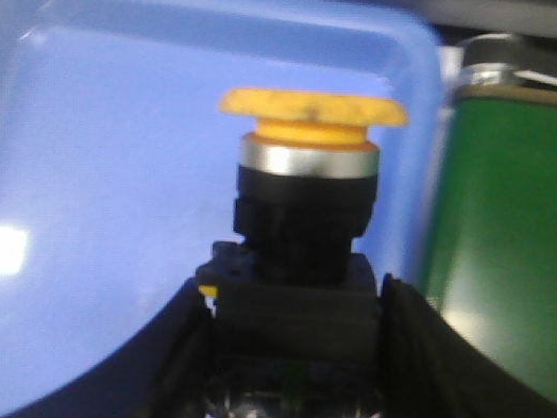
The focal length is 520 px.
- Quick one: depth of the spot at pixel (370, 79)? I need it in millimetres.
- Maybe 286 millimetres.
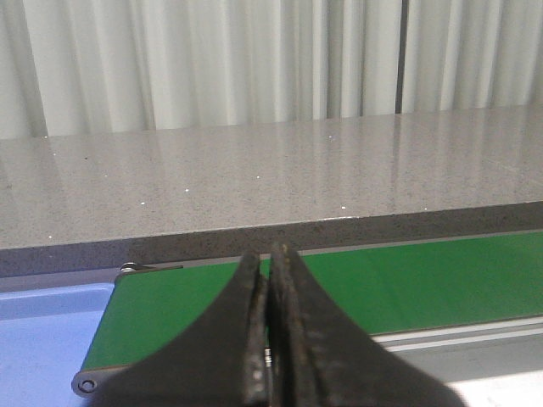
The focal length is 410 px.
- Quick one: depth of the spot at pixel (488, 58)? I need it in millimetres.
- Maybe 1155 millimetres.
